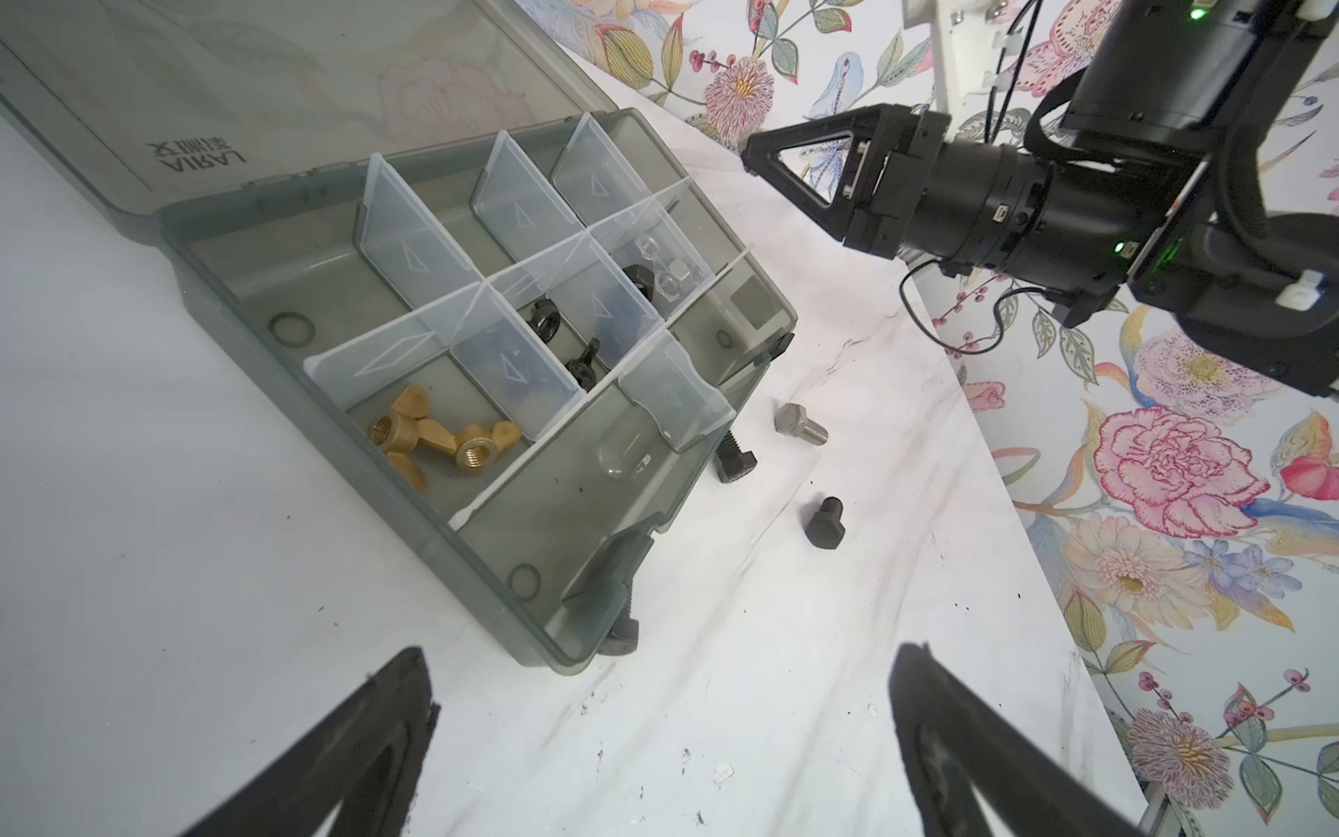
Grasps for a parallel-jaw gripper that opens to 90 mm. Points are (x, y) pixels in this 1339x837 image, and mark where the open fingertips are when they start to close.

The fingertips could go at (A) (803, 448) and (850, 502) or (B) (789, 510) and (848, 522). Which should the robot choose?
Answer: B

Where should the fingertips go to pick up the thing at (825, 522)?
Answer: [[792, 495], [845, 549]]

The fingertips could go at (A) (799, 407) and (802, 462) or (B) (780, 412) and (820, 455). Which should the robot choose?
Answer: A

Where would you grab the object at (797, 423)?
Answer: [[767, 423], [833, 446]]

